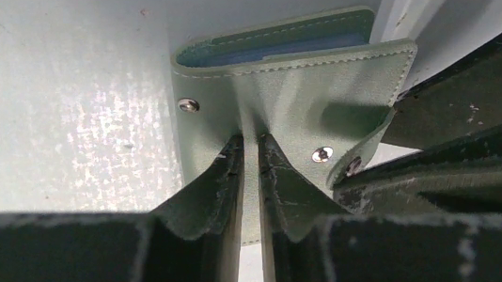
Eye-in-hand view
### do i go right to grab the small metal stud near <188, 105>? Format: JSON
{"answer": false}

